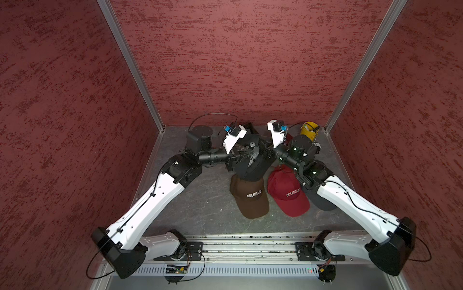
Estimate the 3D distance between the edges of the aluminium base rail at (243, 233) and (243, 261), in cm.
11.1
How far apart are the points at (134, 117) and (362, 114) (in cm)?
123.4
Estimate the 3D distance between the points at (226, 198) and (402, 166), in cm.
78.1
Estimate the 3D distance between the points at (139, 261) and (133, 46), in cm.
91.6
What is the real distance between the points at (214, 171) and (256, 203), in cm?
29.7
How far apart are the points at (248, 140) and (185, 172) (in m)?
0.299
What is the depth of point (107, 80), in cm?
75.1
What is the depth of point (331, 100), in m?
1.094
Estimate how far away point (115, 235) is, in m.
0.386
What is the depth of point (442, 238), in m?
0.573
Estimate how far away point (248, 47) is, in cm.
84.8
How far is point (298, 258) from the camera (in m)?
0.738
